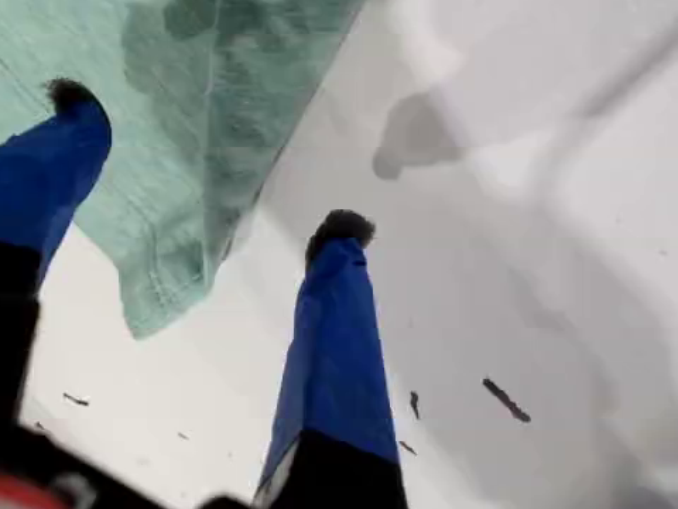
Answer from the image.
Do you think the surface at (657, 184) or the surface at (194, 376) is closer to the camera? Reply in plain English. Closer: the surface at (657, 184)
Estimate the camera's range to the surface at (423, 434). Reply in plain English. It's 7.8in away.
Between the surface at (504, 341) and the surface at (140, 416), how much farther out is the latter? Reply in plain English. Something like 3.3in.
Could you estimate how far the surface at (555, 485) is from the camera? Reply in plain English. 7.6in or so.
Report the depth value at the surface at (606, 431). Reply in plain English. Somewhere near 6.9in.
